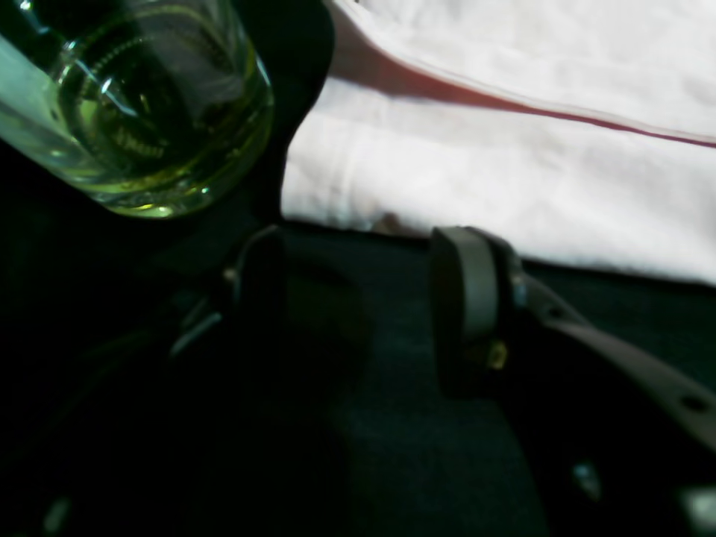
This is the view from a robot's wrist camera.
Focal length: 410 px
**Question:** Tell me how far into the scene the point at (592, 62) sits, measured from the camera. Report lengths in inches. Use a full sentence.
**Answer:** The range from the camera to the point at (592, 62) is 6.4 in.

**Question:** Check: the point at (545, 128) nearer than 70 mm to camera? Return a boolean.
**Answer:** false

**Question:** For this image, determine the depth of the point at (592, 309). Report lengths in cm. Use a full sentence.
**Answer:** The distance from the camera to the point at (592, 309) is 13.9 cm.

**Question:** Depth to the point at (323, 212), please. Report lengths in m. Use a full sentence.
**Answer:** Seen from the camera, the point at (323, 212) lies at a depth of 0.154 m.

